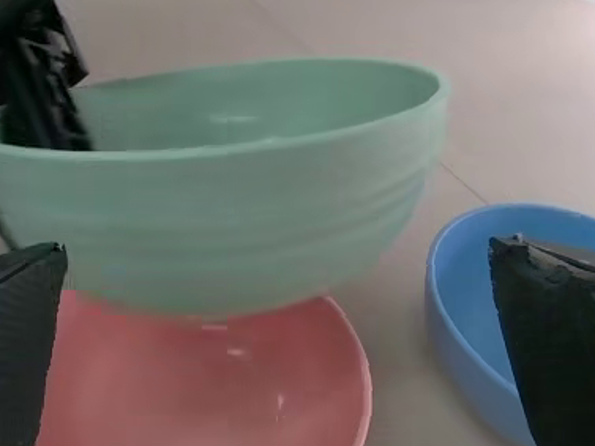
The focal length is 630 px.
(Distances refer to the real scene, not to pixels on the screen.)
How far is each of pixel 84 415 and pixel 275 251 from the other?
0.469 feet

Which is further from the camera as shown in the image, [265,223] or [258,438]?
[258,438]

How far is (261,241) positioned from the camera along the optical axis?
0.157 metres

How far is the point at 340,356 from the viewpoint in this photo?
277 mm

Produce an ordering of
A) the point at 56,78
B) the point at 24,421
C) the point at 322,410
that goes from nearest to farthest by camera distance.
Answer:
the point at 24,421
the point at 56,78
the point at 322,410

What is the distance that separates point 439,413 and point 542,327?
0.207 m

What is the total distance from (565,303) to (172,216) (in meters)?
0.092

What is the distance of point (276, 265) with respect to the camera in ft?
0.540

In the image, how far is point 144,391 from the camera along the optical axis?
266 mm

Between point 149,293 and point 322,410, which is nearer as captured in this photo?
point 149,293

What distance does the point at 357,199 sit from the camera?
16.5 cm

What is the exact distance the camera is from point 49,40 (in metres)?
0.199

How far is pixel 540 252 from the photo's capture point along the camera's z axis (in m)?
0.094

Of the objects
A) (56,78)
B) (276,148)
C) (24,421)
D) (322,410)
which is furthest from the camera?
(322,410)

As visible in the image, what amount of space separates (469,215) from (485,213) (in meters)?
0.014

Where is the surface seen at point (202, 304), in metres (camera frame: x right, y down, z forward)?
(-0.026, 0.022, 0.169)

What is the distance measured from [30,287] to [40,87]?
136 millimetres

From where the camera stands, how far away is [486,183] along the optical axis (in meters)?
0.436

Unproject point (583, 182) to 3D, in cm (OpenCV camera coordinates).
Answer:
(19.6, -2.9, 45.6)

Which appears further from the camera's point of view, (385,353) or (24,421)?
(385,353)

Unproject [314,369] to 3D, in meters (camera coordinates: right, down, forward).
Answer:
(0.007, 0.064, 0.280)

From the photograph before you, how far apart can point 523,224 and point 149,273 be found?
23.8 cm

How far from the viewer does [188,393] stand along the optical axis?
0.269 metres
